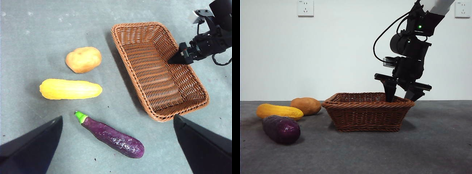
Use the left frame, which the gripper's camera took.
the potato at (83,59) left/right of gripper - Left.
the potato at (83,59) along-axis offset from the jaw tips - 273 mm.
